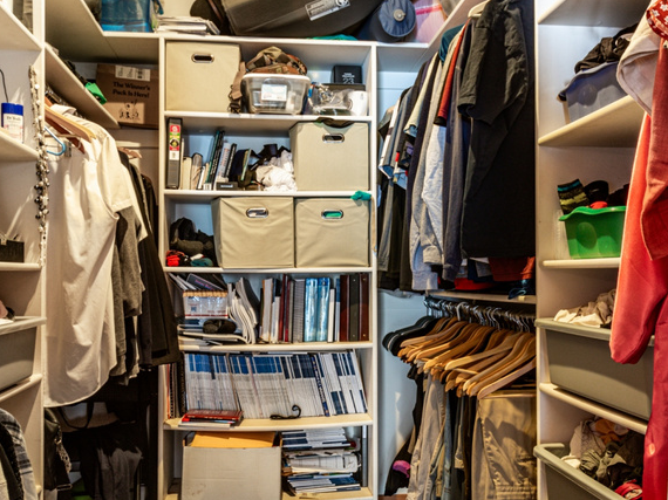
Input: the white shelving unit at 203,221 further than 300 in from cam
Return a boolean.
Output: False
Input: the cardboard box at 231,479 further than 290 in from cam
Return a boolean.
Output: False
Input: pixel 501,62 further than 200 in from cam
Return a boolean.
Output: False
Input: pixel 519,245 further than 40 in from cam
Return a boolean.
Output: True
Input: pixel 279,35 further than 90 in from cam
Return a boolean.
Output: True
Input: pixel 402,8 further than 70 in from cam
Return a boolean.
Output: True
